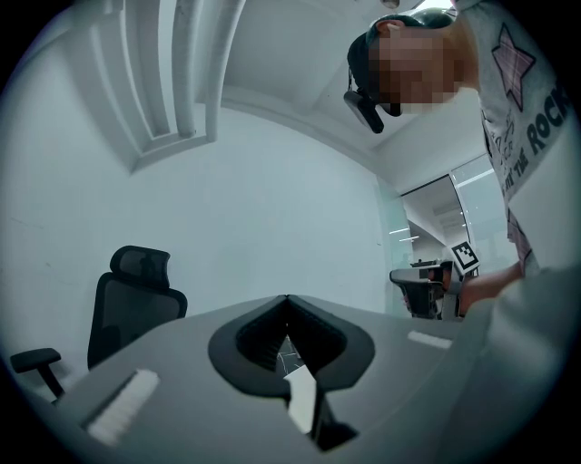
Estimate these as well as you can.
I'd like to know which is nearer the camera: pixel (293, 253) or pixel (266, 111).
A: pixel (266, 111) B: pixel (293, 253)
B: pixel (293, 253)
In this picture, how far from the camera is pixel (300, 151)?
A: 83.4 centimeters B: 123.2 centimeters
B: 123.2 centimeters
What is the depth value of pixel (384, 139)?
A: 328.8 centimeters B: 765.8 centimeters C: 501.8 centimeters D: 215.4 centimeters
D: 215.4 centimeters
If I'm looking through this camera, how far away is pixel (250, 137)?
A: 45.5 centimeters B: 68.5 centimeters C: 103.1 centimeters
C: 103.1 centimeters
Let me know whether pixel (332, 285) is farther from the camera than 80 centimeters.
A: Yes B: No
A: Yes
What depth does the camera see pixel (231, 158) at?
A: 44.7 centimeters B: 91.7 centimeters C: 21.8 centimeters
B: 91.7 centimeters
